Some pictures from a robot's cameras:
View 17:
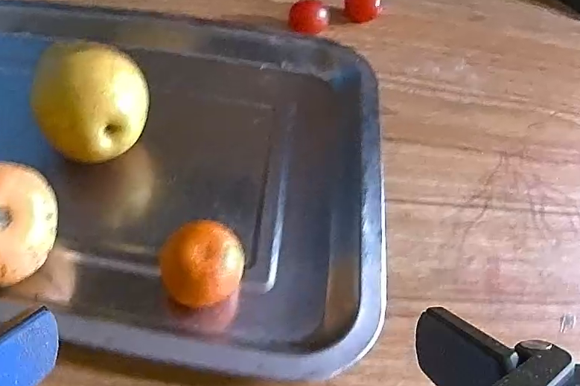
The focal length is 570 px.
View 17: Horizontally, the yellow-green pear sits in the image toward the left.
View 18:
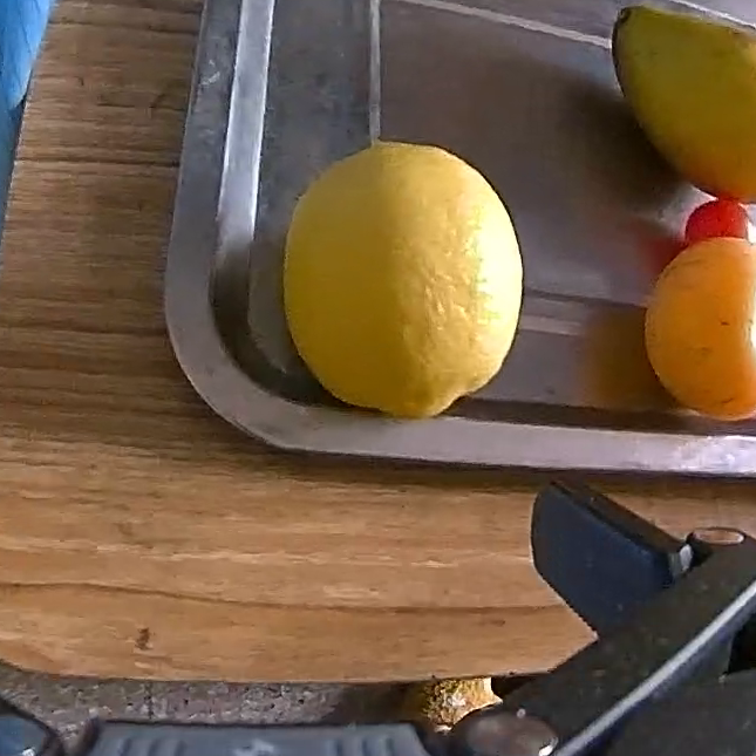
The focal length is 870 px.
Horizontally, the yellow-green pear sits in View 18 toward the right.
